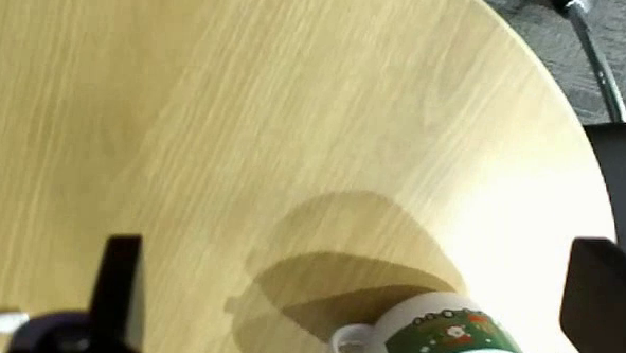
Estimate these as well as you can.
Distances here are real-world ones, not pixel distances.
Straight-line distance, the spot at 441,328 to the spot at 413,85? Roughly is fine. Tell me briefly. -> Around 17 centimeters.
the spot at 535,4 further from lens than the spot at 413,85
(yes/no) -> Yes
Given 80 centimeters, is the spot at 441,328 nearer the camera than that? (yes/no) -> Yes
In the actual world, the spot at 33,148 is how far from the spot at 535,4? Roughly is fine. Tell me briefly. -> It comes to 103 centimeters.
